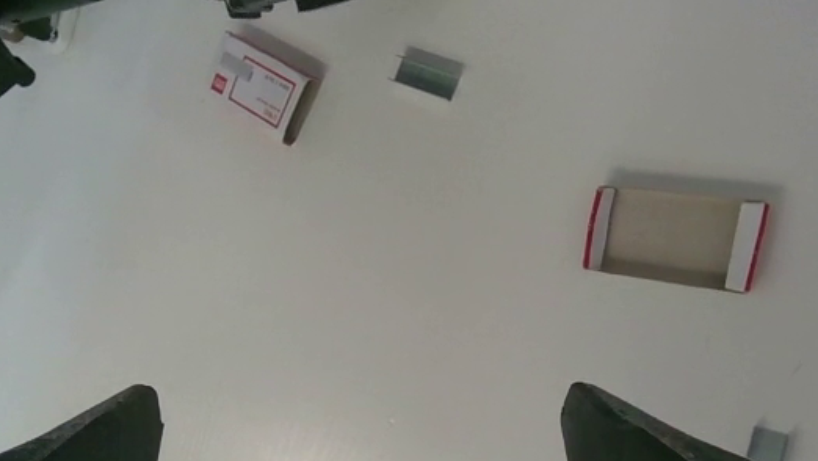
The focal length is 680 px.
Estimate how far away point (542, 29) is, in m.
0.317
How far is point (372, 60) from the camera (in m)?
0.361
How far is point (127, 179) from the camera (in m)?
0.453
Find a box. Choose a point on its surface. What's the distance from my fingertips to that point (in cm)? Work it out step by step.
Where the fingertips would meet: pixel (359, 398), depth: about 14.9 cm
Box: pixel (668, 237), depth: about 29.3 cm
Forward = object depth - fingertip depth = 29.3 - 14.9 = 14.4 cm
Right of the fingertips: about 13.3 cm
Down from the fingertips: about -5.3 cm
Straight-line distance = sqrt(forward^2 + right^2 + down^2) = sqrt(14.4^2 + 13.3^2 + (-5.3)^2) = 20.3 cm
